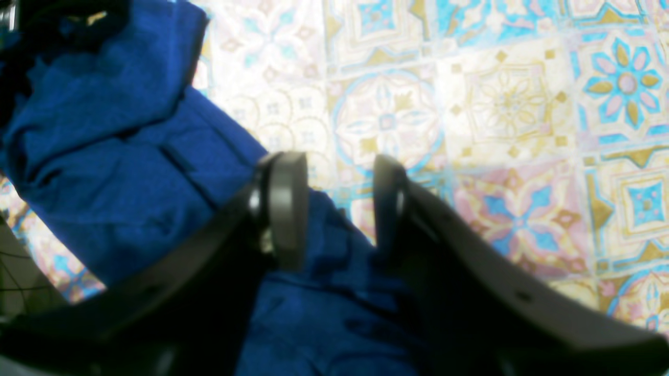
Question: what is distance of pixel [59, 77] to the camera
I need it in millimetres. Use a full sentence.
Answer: The distance from the camera to pixel [59, 77] comes out to 244 millimeters.

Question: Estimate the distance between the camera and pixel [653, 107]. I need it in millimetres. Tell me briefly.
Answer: In camera coordinates, pixel [653, 107] has a depth of 203 millimeters.

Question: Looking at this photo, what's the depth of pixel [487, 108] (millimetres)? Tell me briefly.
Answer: In camera coordinates, pixel [487, 108] has a depth of 216 millimeters.

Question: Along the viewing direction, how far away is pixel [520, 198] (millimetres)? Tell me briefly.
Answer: The picture puts pixel [520, 198] at a depth of 209 millimeters.

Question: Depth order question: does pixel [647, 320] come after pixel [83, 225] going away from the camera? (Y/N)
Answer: N.

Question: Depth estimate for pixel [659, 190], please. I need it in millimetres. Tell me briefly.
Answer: Judging by eye, pixel [659, 190] is 199 millimeters from the camera.

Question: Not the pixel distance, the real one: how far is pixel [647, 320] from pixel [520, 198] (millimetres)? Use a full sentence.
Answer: The segment joining pixel [647, 320] and pixel [520, 198] has a length of 118 millimeters.

